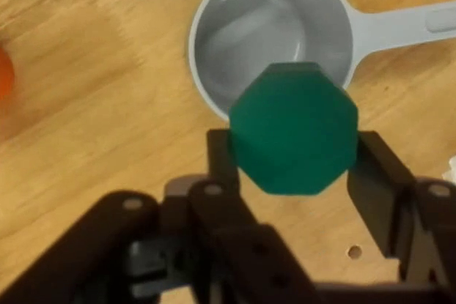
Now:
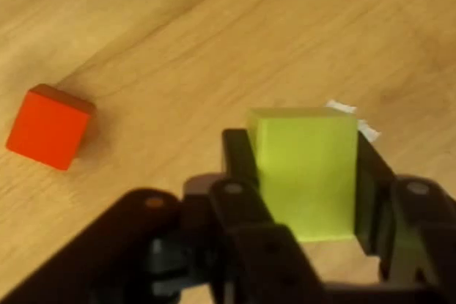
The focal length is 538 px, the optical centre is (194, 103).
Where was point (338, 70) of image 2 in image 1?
hidden
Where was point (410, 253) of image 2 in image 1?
on the gripper
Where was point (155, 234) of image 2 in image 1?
on the gripper
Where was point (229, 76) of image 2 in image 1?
hidden
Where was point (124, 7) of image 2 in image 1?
out of view
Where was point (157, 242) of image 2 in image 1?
on the gripper
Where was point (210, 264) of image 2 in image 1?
on the gripper
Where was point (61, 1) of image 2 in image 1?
out of view
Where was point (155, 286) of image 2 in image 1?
on the gripper
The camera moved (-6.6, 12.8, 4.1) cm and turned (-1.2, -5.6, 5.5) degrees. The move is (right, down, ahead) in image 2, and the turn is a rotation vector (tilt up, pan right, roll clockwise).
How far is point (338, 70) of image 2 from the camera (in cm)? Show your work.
In image 1: hidden, so can't triangulate
Estimated depth ≈ 29.9 cm
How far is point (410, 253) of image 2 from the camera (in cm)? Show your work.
In image 1: it moves with the camera, so can't triangulate
Estimated depth ≈ 10.5 cm
